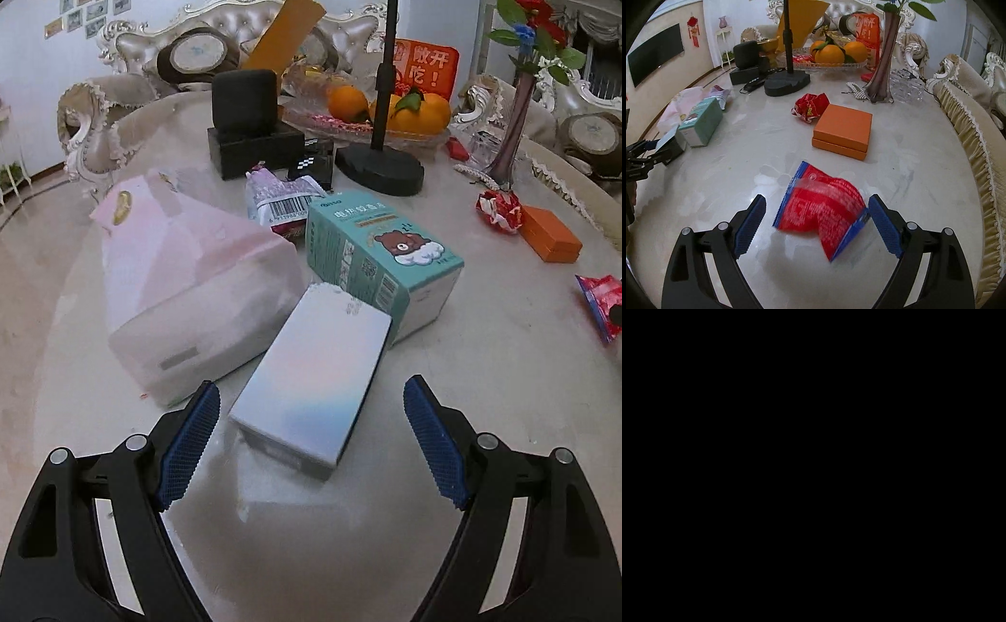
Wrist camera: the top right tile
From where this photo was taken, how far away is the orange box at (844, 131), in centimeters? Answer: 17.5 centimeters
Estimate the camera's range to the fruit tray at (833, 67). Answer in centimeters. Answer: 31.2 centimeters
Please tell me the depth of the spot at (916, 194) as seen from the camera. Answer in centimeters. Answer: 14.9 centimeters
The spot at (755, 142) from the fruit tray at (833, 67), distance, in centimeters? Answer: 26.5 centimeters
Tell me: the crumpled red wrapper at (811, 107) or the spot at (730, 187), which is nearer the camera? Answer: the spot at (730, 187)
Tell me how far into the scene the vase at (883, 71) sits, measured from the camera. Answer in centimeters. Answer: 23.9 centimeters
